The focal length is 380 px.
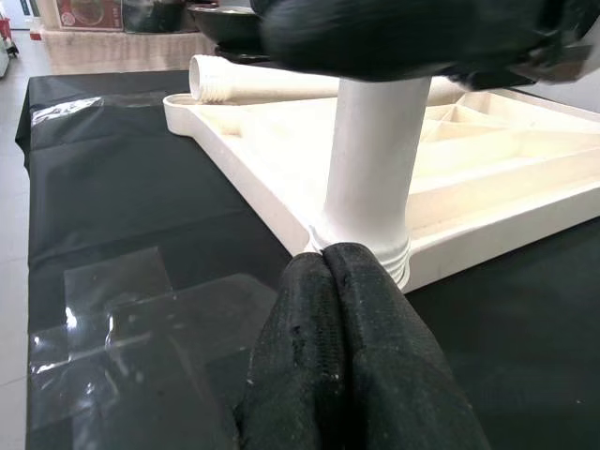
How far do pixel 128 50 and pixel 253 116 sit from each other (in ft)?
2.881

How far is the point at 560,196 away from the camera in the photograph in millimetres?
267

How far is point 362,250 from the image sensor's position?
0.086 meters

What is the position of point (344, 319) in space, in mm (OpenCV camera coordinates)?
(8, 17, 68)

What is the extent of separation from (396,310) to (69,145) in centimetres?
41.8

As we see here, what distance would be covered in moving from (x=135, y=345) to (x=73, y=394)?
0.106 feet

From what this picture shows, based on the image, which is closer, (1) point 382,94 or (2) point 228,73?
(1) point 382,94

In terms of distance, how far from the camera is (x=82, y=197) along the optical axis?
0.998ft

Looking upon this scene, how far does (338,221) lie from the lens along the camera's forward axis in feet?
0.592

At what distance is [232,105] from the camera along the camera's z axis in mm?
416

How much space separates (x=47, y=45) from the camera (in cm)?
96.0

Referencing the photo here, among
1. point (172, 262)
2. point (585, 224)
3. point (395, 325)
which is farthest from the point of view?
point (585, 224)

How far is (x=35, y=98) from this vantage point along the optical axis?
0.497 m

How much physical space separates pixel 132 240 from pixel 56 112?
29.4cm

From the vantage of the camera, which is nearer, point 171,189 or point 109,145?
point 171,189

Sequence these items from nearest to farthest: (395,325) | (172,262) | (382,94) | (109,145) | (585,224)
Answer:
1. (395,325)
2. (382,94)
3. (172,262)
4. (585,224)
5. (109,145)

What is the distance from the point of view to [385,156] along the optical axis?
154 millimetres

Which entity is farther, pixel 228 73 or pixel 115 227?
pixel 228 73

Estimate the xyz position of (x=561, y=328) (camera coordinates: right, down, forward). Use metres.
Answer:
(0.146, 0.059, 0.211)

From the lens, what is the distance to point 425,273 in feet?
0.728

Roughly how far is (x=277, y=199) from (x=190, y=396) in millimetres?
126

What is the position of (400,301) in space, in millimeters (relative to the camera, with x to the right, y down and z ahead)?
(18, 14, 69)

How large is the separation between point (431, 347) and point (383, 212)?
113mm
